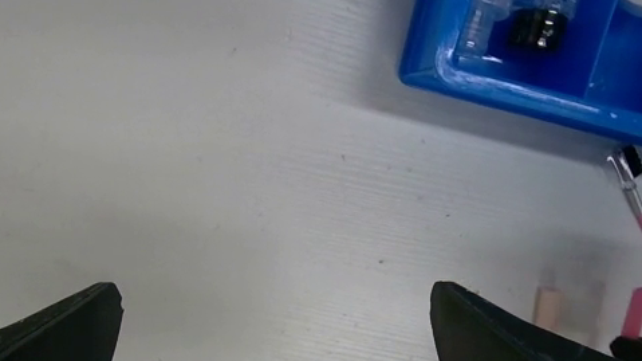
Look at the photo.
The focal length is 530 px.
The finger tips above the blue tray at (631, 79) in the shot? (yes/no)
No.
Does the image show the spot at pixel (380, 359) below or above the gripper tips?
Below.
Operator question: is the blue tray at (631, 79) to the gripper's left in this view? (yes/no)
No.
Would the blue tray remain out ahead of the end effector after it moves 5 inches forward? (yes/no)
Yes.
